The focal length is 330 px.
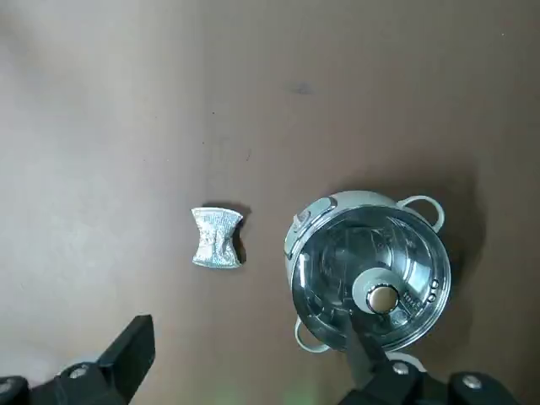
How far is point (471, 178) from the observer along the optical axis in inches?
23.25

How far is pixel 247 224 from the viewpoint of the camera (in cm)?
61.6

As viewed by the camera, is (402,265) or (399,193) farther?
(399,193)

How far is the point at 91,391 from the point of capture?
0.086 m

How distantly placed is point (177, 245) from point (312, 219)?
0.282m

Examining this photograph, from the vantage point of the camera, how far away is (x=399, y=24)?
550 mm

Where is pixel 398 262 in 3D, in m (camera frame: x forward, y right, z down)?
(0.567, 0.222, 0.103)

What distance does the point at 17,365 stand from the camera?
0.676 m

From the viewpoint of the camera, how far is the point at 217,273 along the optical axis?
63.4cm

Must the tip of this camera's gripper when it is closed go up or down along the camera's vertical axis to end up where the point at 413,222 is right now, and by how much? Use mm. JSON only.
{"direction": "up", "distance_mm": 27}

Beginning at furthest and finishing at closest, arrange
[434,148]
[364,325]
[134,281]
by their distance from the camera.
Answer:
[134,281], [434,148], [364,325]

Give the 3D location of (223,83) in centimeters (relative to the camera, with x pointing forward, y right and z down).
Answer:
(57.3, -8.4, -21.3)

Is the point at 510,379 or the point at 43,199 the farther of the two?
the point at 510,379

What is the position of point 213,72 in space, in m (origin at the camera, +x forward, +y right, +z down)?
(0.571, -0.100, -0.231)

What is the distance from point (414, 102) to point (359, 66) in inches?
4.56

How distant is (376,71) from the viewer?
564 mm

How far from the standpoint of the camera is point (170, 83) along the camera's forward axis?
1.888 feet

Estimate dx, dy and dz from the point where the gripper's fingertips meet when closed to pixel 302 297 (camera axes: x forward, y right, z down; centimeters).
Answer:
(36.6, 5.9, 9.5)

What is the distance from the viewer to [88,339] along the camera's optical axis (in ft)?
2.179

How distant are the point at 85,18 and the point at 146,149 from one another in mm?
244

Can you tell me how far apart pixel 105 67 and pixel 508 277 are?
84.1 cm

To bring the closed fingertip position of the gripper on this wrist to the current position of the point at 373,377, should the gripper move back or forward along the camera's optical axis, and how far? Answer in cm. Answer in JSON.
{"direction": "back", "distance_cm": 5.9}

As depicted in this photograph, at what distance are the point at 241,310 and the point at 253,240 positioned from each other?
14.6 cm

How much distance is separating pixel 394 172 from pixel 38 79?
662 millimetres

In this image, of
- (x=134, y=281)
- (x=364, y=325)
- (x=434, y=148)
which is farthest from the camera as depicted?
(x=134, y=281)

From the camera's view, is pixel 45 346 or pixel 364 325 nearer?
pixel 364 325

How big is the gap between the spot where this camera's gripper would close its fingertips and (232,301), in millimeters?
511
